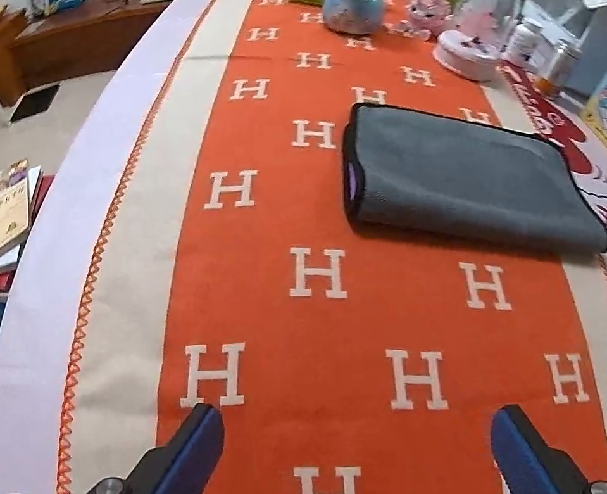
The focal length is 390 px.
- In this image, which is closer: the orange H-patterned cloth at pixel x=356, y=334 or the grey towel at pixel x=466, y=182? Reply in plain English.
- I'd say the orange H-patterned cloth.
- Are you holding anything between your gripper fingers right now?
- No, there is nothing between my gripper fingers.
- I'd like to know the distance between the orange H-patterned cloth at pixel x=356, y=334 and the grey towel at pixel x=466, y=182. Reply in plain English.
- I get 204 millimeters.
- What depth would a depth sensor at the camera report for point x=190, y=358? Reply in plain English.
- The depth is 267 millimeters.
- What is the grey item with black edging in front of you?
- A folded grey cloth
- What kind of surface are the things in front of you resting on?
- They are on a surface covered with an orange and cream cloth patterned with letter Hs.
